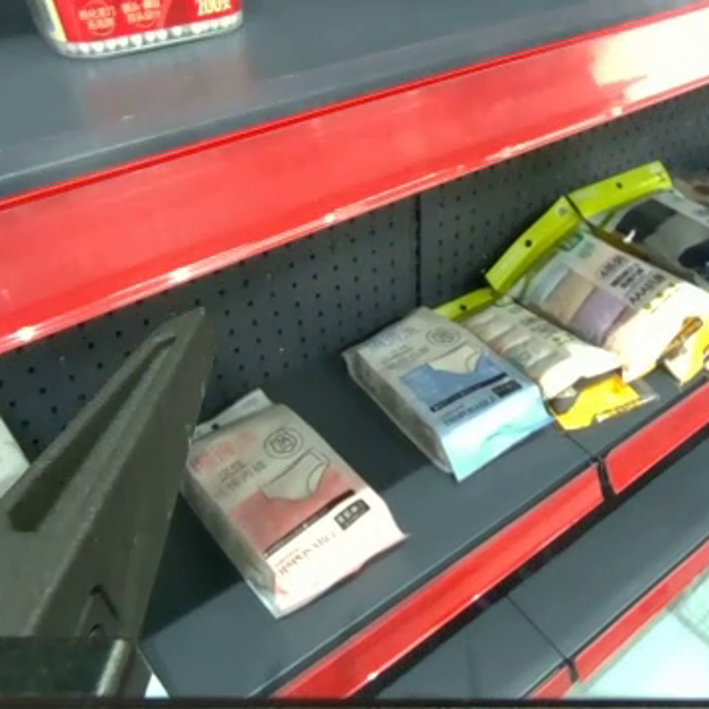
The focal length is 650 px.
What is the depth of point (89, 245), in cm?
21.6
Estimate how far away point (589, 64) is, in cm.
30.4
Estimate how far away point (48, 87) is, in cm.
25.0
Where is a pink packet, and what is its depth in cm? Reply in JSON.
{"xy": [282, 516], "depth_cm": 56.6}
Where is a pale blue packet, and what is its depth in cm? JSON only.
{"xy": [450, 394], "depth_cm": 65.2}
